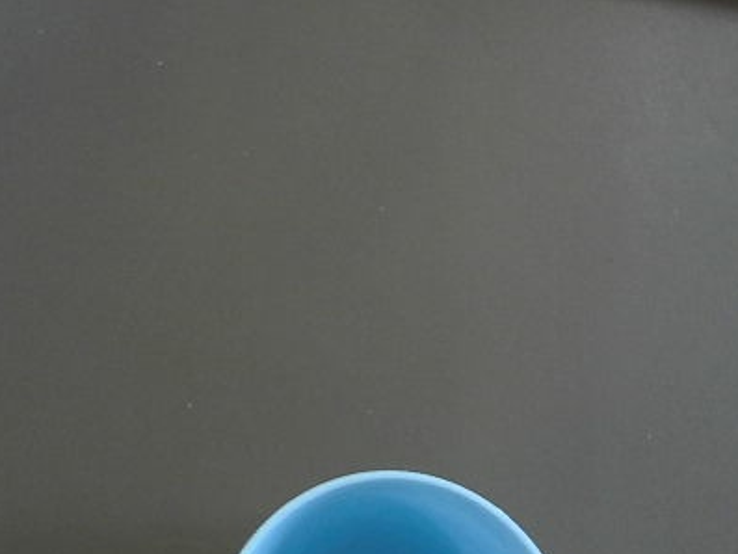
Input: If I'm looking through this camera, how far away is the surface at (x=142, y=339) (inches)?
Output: Roughly 10.7 inches.
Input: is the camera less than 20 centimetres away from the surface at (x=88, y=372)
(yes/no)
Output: No.
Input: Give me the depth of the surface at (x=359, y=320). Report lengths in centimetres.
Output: Its depth is about 27.8 centimetres.
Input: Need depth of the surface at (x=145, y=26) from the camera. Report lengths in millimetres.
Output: Approximately 304 millimetres.
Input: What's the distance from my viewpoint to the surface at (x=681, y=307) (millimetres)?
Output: 285 millimetres, roughly.
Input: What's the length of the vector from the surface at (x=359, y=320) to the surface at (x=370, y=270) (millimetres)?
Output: Roughly 17 millimetres in a straight line.
